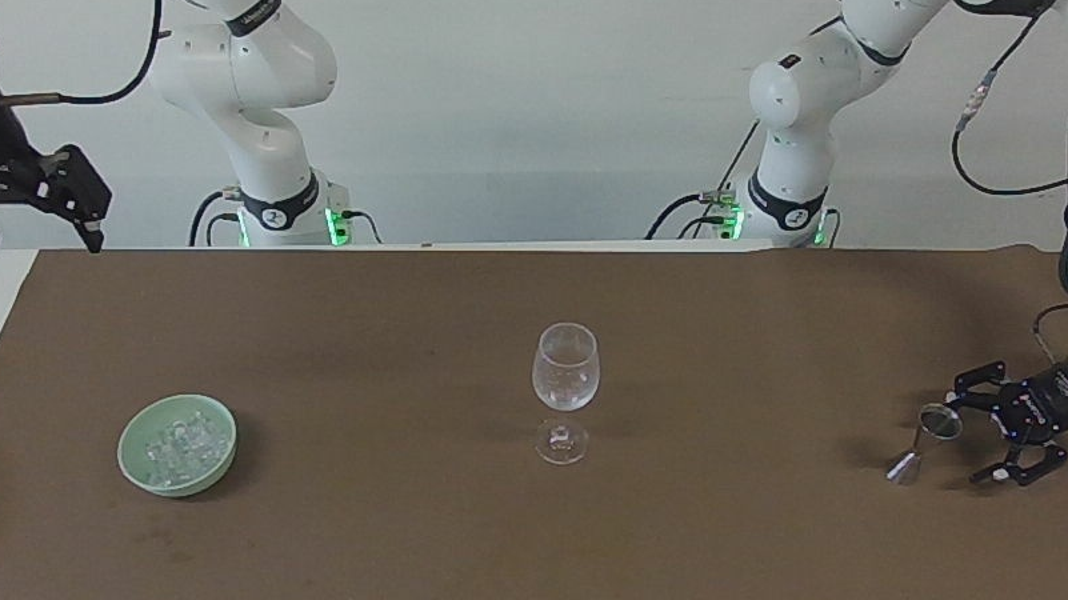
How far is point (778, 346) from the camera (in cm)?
114.7
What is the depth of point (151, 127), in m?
1.752
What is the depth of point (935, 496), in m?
1.006
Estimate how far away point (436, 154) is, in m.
1.838
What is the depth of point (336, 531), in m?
0.967
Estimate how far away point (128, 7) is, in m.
1.544
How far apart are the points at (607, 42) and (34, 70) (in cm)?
114.5
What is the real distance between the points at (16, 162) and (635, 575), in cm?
71.4
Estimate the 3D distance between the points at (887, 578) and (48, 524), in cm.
98.1
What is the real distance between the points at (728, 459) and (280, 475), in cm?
56.0
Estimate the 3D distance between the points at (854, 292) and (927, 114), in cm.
85.8
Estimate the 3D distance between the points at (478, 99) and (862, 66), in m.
0.865
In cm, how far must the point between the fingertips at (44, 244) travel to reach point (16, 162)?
10.9
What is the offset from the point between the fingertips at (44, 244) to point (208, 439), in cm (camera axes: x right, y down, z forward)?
3.5, 18.3, 27.5
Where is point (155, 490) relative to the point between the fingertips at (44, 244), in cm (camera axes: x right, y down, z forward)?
-1.0, 24.1, 23.3
